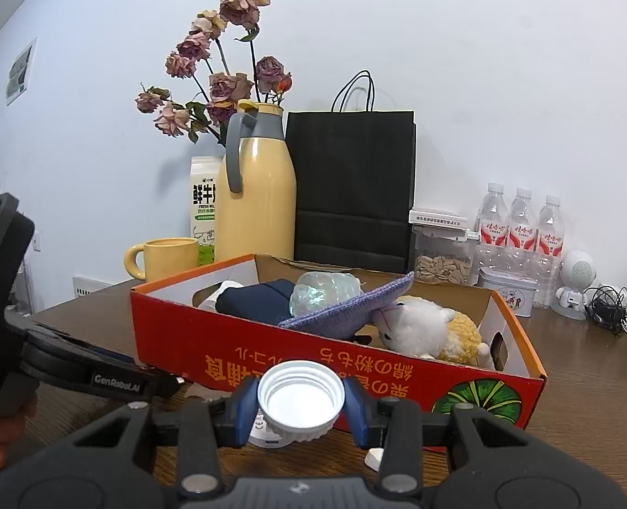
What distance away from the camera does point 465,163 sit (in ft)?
2.088

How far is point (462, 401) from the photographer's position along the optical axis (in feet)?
0.587

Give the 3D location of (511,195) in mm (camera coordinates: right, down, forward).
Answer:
(406, -134, 610)

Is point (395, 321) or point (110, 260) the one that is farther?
point (110, 260)

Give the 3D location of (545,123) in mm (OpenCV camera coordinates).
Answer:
(486, -297, 557)

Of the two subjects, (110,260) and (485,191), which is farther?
(110,260)

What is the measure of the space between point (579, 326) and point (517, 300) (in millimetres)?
153

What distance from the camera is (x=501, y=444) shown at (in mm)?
66

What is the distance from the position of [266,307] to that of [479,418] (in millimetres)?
221

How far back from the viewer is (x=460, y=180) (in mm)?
646

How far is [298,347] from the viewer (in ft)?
0.694

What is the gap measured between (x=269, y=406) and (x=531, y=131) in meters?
0.732

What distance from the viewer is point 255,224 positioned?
1.742 ft

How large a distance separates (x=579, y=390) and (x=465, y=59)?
2.158 feet

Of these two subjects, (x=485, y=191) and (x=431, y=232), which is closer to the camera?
(x=431, y=232)

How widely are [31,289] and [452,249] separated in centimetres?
190.9

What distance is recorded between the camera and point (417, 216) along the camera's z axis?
0.532 metres

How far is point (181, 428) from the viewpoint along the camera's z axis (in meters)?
0.070

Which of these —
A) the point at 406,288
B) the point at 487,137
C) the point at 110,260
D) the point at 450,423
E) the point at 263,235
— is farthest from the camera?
the point at 110,260

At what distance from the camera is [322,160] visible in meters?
0.637

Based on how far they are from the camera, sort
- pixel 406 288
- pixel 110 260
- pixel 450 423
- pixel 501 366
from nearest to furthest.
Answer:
pixel 450 423, pixel 406 288, pixel 501 366, pixel 110 260

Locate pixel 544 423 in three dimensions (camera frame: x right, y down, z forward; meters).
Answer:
(0.203, 0.137, 0.216)

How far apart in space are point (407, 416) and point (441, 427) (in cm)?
1.3
